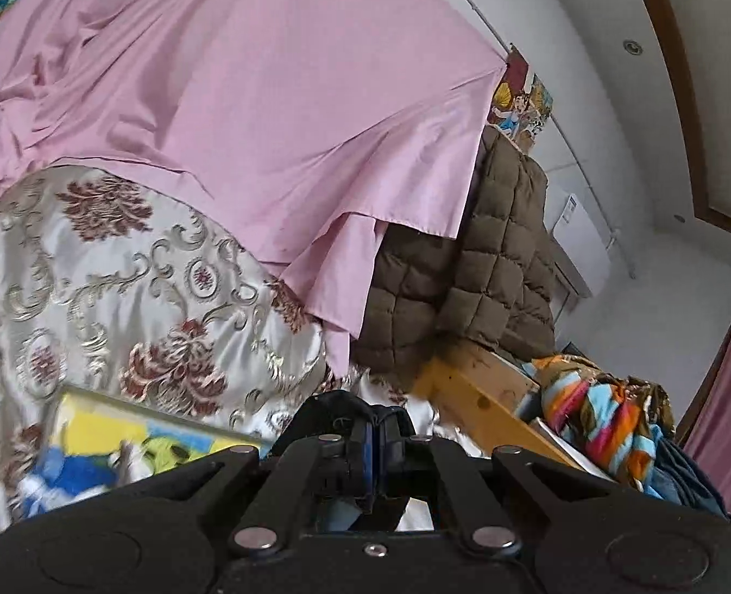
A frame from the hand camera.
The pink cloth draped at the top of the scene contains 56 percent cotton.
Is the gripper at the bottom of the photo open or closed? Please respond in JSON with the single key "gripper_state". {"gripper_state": "closed"}
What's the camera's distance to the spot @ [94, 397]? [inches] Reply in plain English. The distance between the camera and the spot @ [94, 397] comes out to 14.2 inches.
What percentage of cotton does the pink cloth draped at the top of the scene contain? 56 percent
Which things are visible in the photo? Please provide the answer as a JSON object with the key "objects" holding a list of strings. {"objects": ["black gripper", "pink cloth", "patterned fabric with floral motifs", "brown quilted item", "multicoloured bundle of cloth", "framed colourful picture", "white wall-mounted unit", "pink curtain"]}
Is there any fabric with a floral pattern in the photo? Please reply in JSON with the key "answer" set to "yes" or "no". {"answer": "yes"}
